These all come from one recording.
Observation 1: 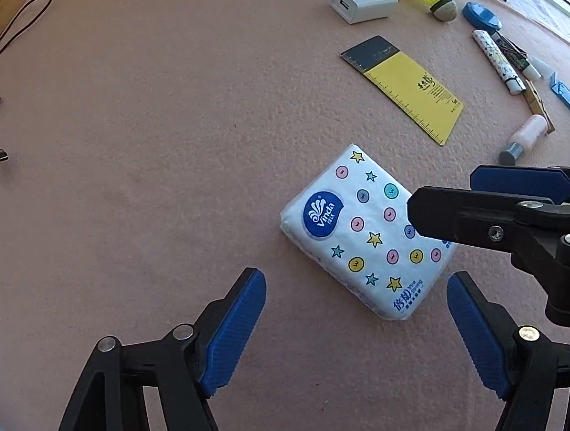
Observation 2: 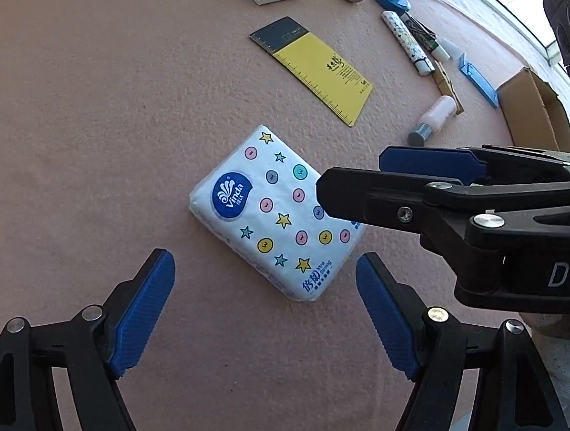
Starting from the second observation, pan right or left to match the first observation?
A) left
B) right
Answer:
A
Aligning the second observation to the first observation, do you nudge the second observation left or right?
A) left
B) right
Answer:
B
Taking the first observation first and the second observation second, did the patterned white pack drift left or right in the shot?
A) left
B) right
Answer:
A
